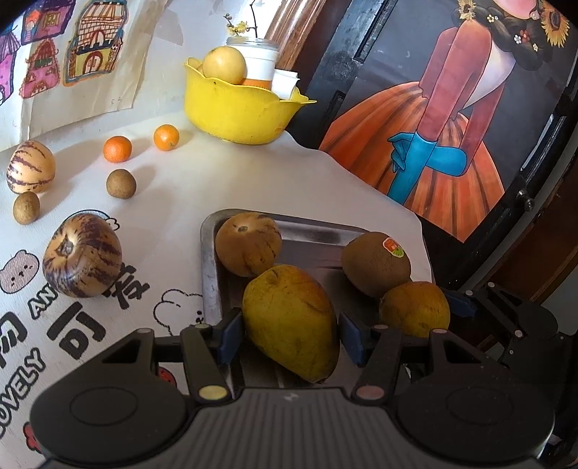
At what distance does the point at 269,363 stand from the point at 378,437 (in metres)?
0.12

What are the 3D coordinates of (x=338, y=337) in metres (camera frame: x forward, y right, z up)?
(0.134, 0.025, -0.046)

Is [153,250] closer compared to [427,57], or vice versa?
[153,250]

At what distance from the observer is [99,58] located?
18.0cm

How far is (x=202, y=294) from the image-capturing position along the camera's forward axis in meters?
0.16

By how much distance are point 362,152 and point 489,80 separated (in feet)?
1.53

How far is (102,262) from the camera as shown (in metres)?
0.12

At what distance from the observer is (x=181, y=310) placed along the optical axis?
6.25 inches

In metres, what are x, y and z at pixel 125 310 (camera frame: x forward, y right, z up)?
(0.140, -0.103, -0.038)

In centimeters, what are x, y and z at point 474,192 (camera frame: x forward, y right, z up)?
(68.9, 58.3, 18.3)

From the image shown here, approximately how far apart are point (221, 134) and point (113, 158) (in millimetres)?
167

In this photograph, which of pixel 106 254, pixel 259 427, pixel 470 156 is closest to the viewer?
pixel 259 427

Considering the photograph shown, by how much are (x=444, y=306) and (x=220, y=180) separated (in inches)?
10.13

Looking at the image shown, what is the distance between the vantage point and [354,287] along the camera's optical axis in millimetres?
243

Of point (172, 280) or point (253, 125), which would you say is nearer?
point (172, 280)

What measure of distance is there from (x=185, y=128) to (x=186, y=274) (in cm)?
28.3

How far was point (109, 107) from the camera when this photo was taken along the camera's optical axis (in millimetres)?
250

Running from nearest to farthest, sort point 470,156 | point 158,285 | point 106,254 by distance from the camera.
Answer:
1. point 106,254
2. point 158,285
3. point 470,156

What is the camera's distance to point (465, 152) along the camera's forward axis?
0.63 metres

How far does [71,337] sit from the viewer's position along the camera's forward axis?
0.11m

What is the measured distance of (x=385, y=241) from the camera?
8.73 inches

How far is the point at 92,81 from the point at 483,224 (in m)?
1.05
